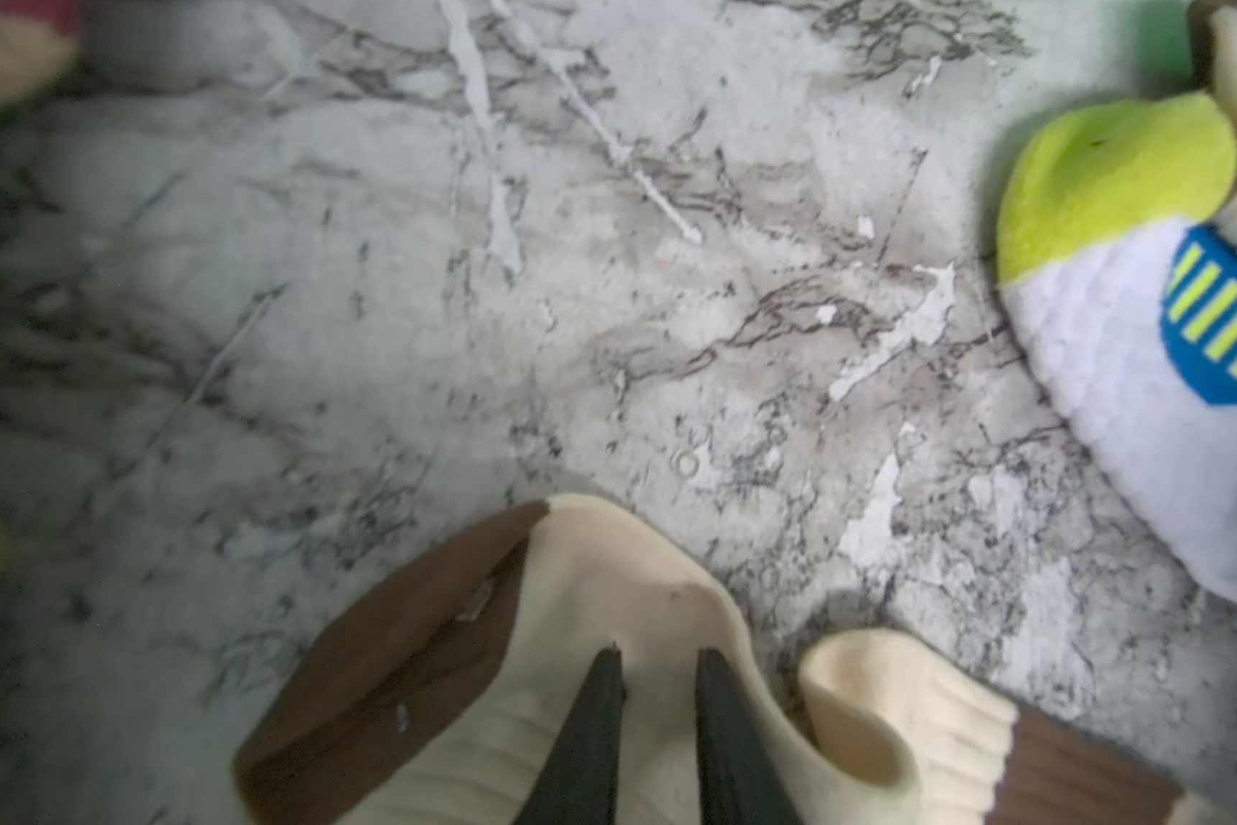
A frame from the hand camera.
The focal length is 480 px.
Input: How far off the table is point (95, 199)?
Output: around 0.0 cm
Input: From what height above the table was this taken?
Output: around 9.4 cm
